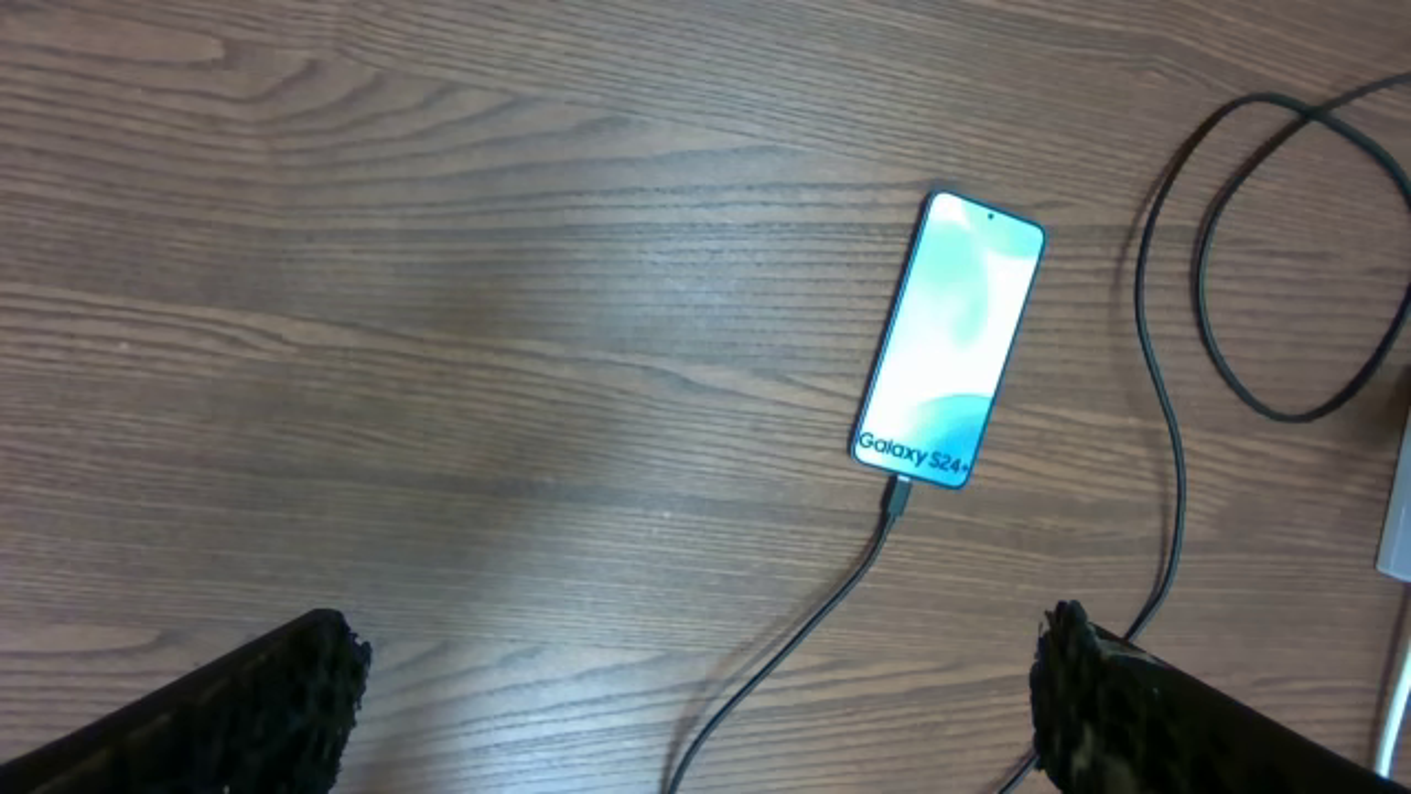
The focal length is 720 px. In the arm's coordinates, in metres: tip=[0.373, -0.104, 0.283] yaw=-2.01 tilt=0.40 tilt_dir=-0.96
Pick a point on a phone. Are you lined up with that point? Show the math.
Phone: at (977, 245)
Spot straight below the gripper: (591, 402)
Error right in the picture ≈ 0.212 m
Error up in the picture ≈ 0.087 m
Picture right, in the arm's axes = (cos(yaw), sin(yaw)) = (cos(-2.01), sin(-2.01)) = (-0.425, -0.905)
Picture up, in the arm's axes = (-sin(yaw), cos(yaw)) = (0.905, -0.425)
Move = error right × picture right + error up × picture up = 0.212 × (-0.425, -0.905) + 0.087 × (0.905, -0.425) = (-0.011, -0.229) m
Goal = tip + move = (0.373, -0.104) + (-0.011, -0.229) = (0.362, -0.333) m
Length of the move = √((-0.011)² + (-0.229)²) = 0.229 m
Lined up (within 0.02 m)? 0.229 ≥ 0.02, so no
